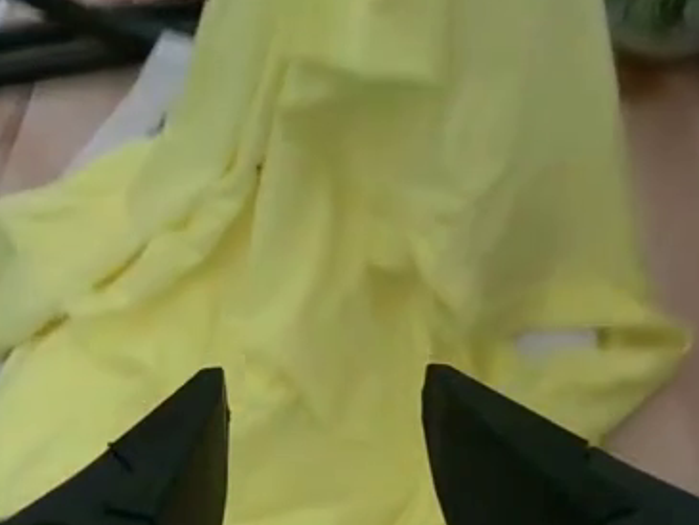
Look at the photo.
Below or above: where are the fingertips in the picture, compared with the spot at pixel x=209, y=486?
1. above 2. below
1
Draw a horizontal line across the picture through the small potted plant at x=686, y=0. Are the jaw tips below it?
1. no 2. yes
2
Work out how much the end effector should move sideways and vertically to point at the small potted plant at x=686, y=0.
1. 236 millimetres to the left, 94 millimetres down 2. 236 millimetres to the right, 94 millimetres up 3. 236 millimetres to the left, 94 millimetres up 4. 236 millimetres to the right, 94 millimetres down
2
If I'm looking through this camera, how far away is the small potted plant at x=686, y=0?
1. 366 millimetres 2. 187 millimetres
1
